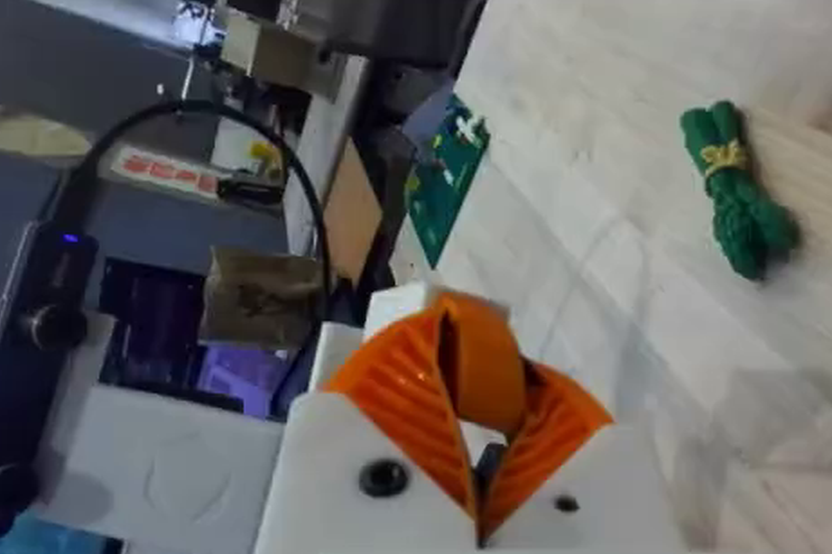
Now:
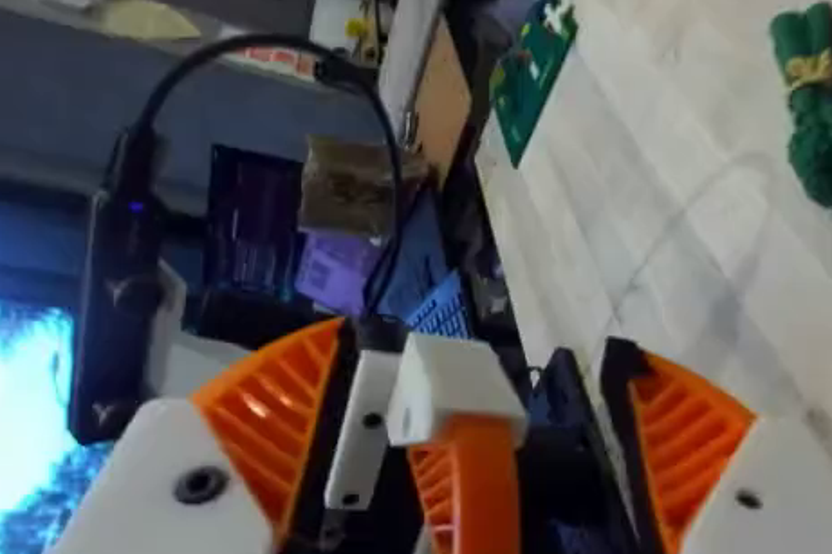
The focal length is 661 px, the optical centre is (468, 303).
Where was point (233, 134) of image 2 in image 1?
[130, 248]
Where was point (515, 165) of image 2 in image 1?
[432, 265]
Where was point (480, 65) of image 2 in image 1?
[390, 179]
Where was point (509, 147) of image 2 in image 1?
[426, 249]
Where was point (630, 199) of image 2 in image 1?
[555, 289]
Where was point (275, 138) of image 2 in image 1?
[173, 254]
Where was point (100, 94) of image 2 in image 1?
out of view
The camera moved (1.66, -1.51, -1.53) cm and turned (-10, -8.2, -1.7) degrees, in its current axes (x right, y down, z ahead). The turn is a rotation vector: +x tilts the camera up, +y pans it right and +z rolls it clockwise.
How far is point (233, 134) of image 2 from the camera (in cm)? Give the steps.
Match in image 1: (130, 248)
Lens distortion: small
Corrected for the turn = (130, 248) rotated by (10, 8.2, 1.7) degrees = (237, 127)
Shift in y = 127 − 134 = -7 px, too small to triangulate
Estimated depth ≈ 319.6 cm
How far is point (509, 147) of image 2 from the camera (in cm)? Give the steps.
Match in image 1: (426, 249)
Lens distortion: small
Corrected for the turn = (426, 249) rotated by (10, 8.2, 1.7) degrees = (525, 130)
Shift in y = 130 − 147 = -17 px
Pixels from centre = 130 − 303 = -173 px
Depth = (focal length × move down − pixels from centre × move ahead) / shift = (661 × (-1.51) − (-173) × (-1.53)) / (-17) = (-998.11 − 264.69) / (-17) = -1262.8 / (-17) = 74.3 cm
